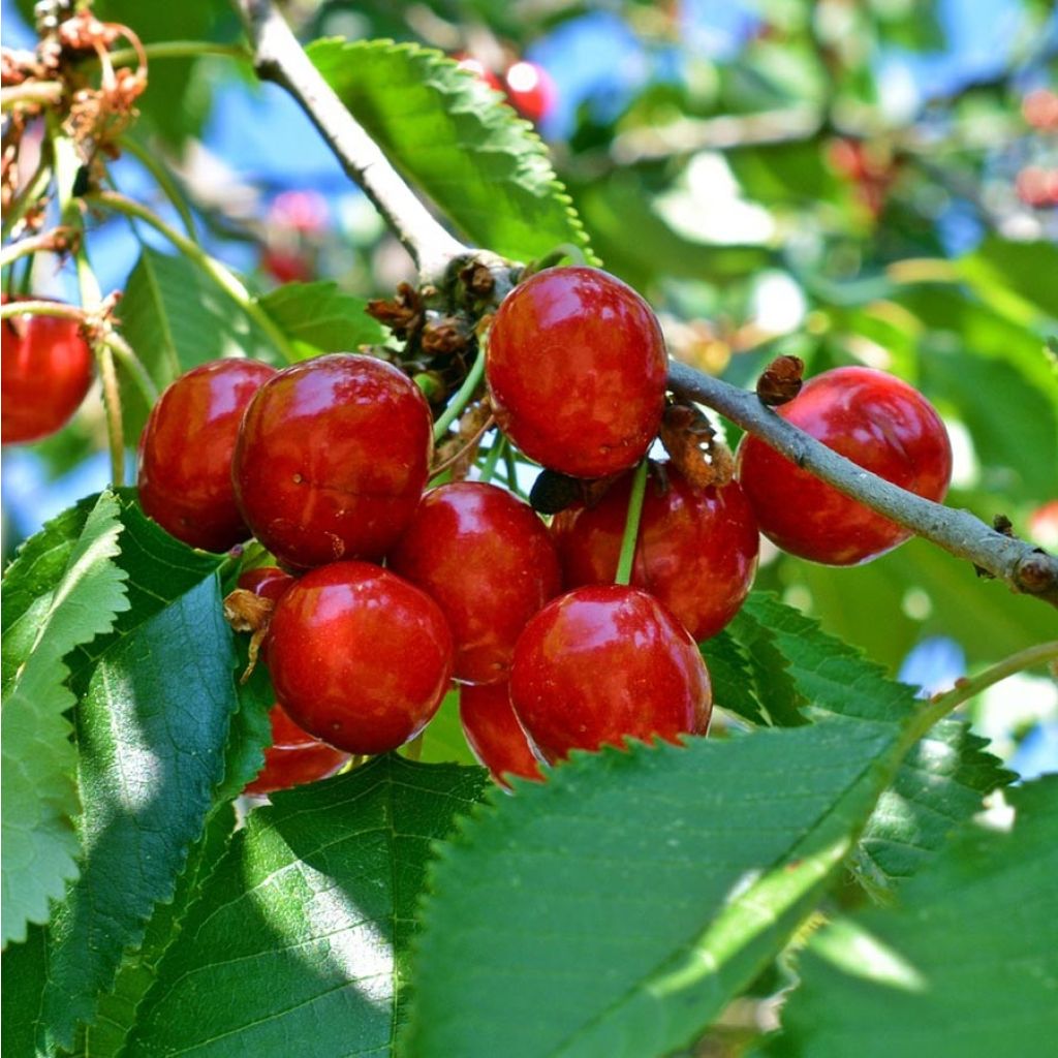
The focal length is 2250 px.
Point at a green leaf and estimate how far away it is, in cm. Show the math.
Pixel: (918, 778)
Edges: (756, 591), (944, 837)
Size in the image = sqrt((944 - 756)^2 + (837 - 591)^2) = 310 px
Real size: about 3.3 cm
Distance = focal length * real size / size in the image = 2250 * 3.3 / 310 = 24.0 cm
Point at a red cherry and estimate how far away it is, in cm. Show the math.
Pixel: (334, 459)
Edges: (280, 561), (382, 362)
Size in the image = sqrt((382 - 280)^2 + (561 - 362)^2) = 224 px
Real size: about 2.2 cm
Distance = focal length * real size / size in the image = 2250 * 2.2 / 224 = 22.1 cm
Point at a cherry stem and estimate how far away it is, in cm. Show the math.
Pixel: (89, 298)
Edges: (51, 117), (124, 481)
Size in the image = sqrt((124 - 51)^2 + (481 - 117)^2) = 371 px
Real size: about 4.5 cm
Distance = focal length * real size / size in the image = 2250 * 4.5 / 371 = 27.3 cm
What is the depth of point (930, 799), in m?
0.24
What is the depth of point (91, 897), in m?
0.21
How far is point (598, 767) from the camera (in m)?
0.19
